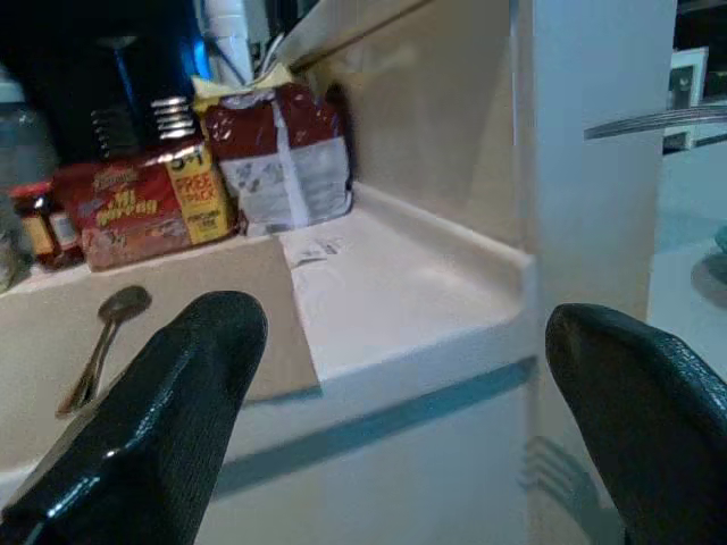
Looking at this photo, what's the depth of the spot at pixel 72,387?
approximately 0.300 m
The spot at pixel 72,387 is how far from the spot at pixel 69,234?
approximately 0.352 m
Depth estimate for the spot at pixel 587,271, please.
approximately 0.305 m
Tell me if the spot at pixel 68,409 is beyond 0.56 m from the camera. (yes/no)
no
